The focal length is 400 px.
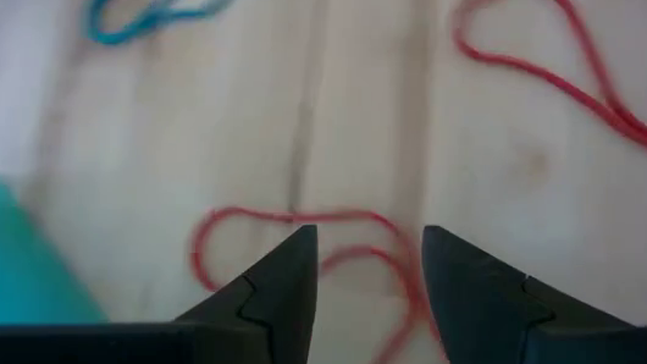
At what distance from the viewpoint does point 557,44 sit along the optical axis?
0.128m

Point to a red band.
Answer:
[296,216]

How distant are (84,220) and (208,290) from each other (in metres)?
0.067

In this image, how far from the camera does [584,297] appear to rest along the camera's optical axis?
110mm

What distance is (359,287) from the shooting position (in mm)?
129

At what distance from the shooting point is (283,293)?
0.068 m

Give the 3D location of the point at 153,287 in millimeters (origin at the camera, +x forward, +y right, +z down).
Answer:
(152, -64, 40)

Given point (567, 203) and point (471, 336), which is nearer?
point (471, 336)

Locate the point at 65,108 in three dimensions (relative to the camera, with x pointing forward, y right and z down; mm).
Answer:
(188, -121, -35)

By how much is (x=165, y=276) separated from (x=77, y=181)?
64 mm

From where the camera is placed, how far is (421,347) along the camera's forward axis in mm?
120

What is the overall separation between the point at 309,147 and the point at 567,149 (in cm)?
8.5

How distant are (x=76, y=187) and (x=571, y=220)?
0.628 ft

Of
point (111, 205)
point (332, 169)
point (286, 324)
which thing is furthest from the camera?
point (111, 205)

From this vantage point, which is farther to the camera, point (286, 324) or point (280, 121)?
point (280, 121)

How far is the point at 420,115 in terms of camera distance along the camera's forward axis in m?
0.136

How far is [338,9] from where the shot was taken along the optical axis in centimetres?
15.6

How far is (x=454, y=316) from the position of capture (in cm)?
8.4
